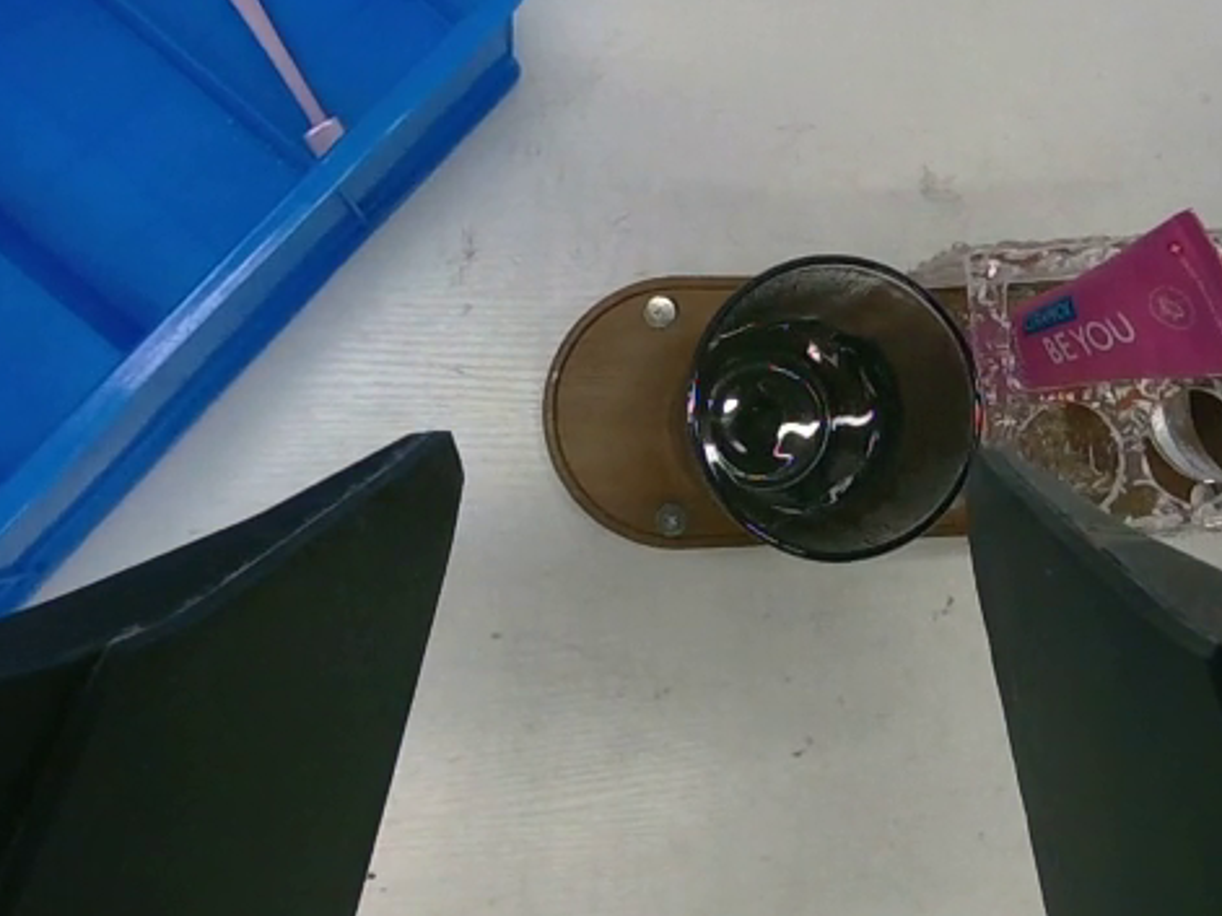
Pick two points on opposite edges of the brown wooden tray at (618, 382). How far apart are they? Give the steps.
Real size ≈ 9.5 cm
Opposite edges: (642, 281), (652, 543)
Size in the image = √((652 − 642)² + (543 − 281)²) = 262 px
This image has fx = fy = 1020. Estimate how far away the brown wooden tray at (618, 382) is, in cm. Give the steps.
Depth = focal length × real size ÷ size in the image = 1020 × 9.5 ÷ 262 = 37.0 cm
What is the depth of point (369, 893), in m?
0.364
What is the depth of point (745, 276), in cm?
41.3
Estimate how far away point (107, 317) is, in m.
0.361
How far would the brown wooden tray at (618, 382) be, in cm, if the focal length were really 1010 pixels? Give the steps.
Depth = focal length × real size ÷ size in the image = 1010 × 9.5 ÷ 262 = 36.6 cm
